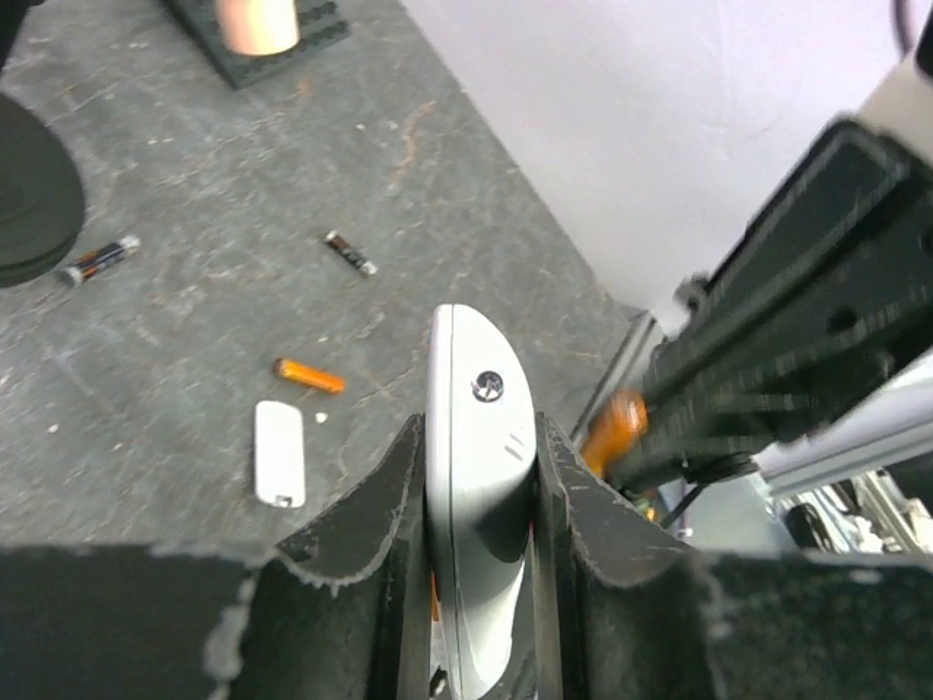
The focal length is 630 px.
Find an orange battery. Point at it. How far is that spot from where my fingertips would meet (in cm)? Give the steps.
Where the fingertips would meet: pixel (485, 433), depth ~ 14.9 cm
Orange battery: pixel (298, 372), depth ~ 36.4 cm
Ahead = object depth - fingertip depth = 36.4 - 14.9 = 21.5 cm
Right of the fingertips ~ -11.2 cm
Down from the fingertips ~ -0.7 cm
Distance = sqrt(ahead**2 + right**2 + down**2) = sqrt(21.5**2 + (-11.2)**2 + (-0.7)**2) = 24.3 cm
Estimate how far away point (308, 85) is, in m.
0.513
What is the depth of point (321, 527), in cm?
8.4
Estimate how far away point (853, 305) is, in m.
0.184
